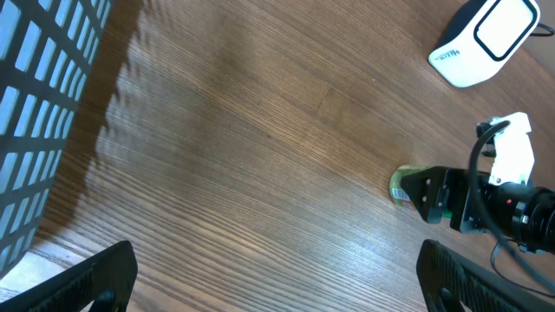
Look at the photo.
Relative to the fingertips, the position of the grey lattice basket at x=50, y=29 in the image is higher.
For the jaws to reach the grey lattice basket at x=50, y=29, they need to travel 13.5 centimeters to the left, 6.8 centimeters up and 11.2 centimeters forward.
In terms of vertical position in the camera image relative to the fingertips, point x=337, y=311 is further down.
